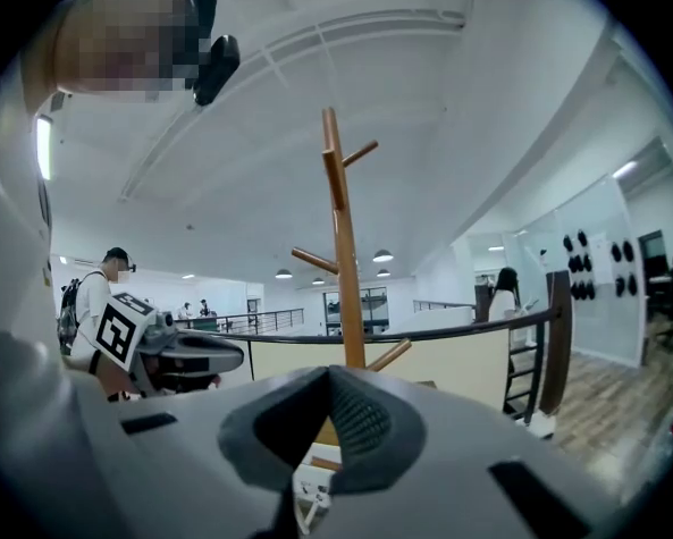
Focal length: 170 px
How far off is pixel (455,182) from the rack at (343,260)?
Options: 19.8 feet | 13.3 feet | 8.9 feet
Answer:
8.9 feet
Identify the one closer to the camera: the rack at (343,260) or pixel (388,169).
Options: the rack at (343,260) | pixel (388,169)
Answer:
the rack at (343,260)
What's the depth to pixel (336,342)?
Options: 3.4 feet | 0.9 feet | 1.7 feet | 6.8 feet
Answer:
3.4 feet
Find which of pixel (355,342) and pixel (247,199) lies farther from the camera.
Options: pixel (247,199) | pixel (355,342)
Answer:
pixel (247,199)
